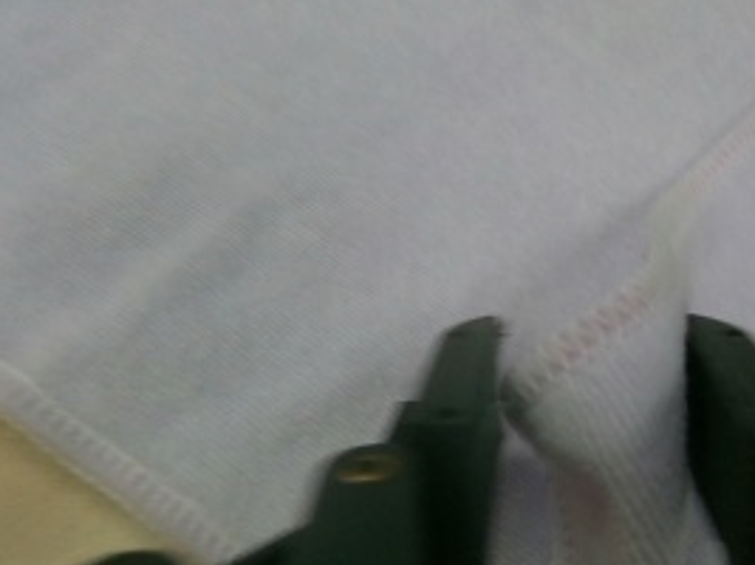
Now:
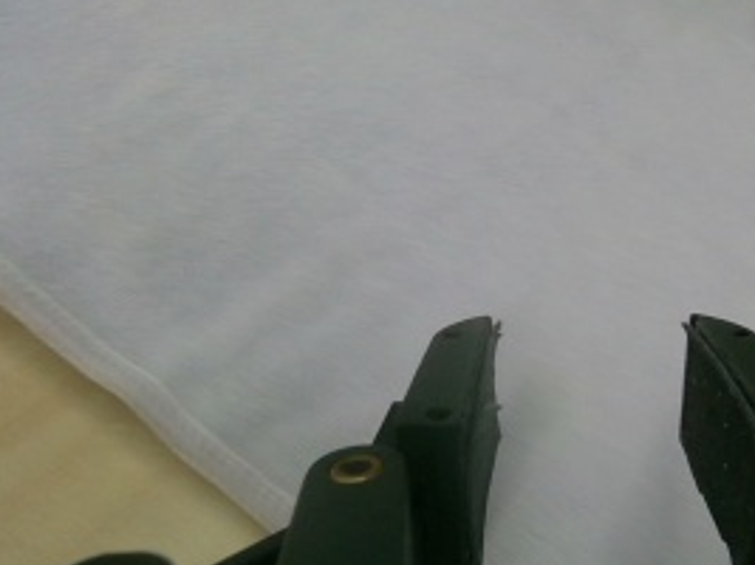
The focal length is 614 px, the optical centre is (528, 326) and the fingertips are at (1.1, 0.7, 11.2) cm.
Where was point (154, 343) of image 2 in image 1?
[30, 332]
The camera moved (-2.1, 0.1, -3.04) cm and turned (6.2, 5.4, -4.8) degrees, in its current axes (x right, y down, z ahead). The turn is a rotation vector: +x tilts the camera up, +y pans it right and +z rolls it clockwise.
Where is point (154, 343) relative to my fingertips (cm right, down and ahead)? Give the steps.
Same point in image 1: (30, 332)
Lens distortion: small
Corrected for the turn = (30, 332) rotated by (-6.2, -5.4, 4.8) degrees = (-78, 354)
Shift in x = -78 - 154 = -232 px
Pixels from centre = -78 - 528 = -606 px
Depth = (focal length * move right - pixels from centre * move ahead) / shift = (614 * (-2.1) - (-606) * (-3.04)) / (-232) = (-1289.4 - 1842.24) / (-232) = -3131.64 / (-232) = 13.5 cm
Right of the camera = (x - centre x) * depth / focal length = (154 - 528) * 13.5 / 614 = -8.2 cm
Down from the camera = (y - centre y) * depth / focal length = (343 - 326) * 13.5 / 614 = 0.4 cm
Offset = (right, down, depth) - fingertips = (-8.2, 0.4, 13.5) - (1.1, 0.7, 11.2) = (-9.3, -0.3, 2.3) cm
Between the fingers? no
